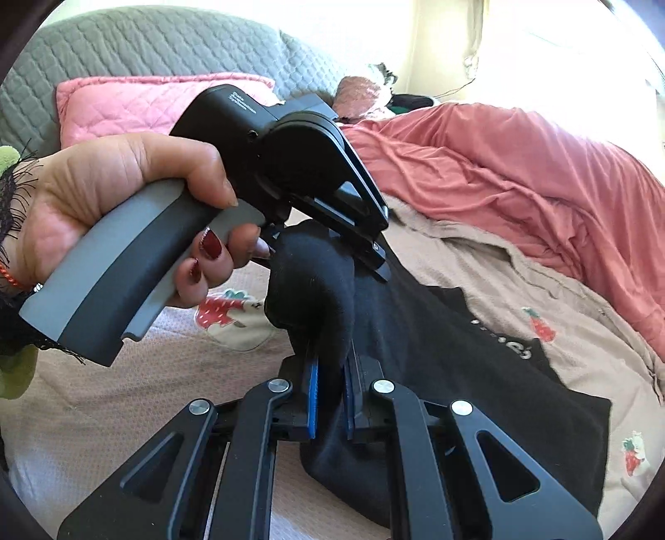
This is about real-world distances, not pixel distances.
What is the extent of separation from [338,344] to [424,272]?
10.47 inches

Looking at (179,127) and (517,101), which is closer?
(179,127)

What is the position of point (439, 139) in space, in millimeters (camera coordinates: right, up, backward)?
(254, 310, -495)

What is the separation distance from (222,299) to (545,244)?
597 mm

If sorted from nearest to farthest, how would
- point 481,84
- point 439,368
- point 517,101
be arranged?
point 439,368
point 517,101
point 481,84

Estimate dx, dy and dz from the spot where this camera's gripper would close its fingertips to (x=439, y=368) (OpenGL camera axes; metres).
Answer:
(0.091, -0.044, -0.062)

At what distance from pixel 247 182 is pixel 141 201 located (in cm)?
5.2

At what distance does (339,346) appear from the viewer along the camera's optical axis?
95 mm

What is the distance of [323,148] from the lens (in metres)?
0.10

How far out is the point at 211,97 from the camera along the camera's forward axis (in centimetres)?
7.9

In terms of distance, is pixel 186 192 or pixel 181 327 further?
pixel 181 327

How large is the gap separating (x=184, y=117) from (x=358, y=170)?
0.09m

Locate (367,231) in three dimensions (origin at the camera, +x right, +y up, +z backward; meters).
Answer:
(0.025, 0.028, -0.165)

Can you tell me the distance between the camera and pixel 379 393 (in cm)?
7.3

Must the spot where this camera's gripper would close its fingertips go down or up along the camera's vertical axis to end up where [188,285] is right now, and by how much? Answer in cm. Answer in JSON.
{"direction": "up", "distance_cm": 3.2}

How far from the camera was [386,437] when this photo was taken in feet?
0.21

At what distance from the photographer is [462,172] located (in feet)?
1.45

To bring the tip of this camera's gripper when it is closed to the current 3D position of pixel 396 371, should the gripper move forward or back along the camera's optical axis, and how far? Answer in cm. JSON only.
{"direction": "forward", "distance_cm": 5.3}

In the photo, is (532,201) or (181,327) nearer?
(181,327)

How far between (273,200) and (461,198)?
0.43 meters

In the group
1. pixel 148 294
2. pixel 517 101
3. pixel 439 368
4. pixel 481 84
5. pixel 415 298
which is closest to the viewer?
pixel 148 294

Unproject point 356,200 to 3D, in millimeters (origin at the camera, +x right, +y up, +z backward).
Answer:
(16, 45, -151)

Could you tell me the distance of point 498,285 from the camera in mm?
322

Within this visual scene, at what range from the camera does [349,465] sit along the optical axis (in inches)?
4.91

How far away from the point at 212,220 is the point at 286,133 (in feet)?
0.16

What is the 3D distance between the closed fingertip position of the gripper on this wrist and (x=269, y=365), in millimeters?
95

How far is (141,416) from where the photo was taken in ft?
0.41
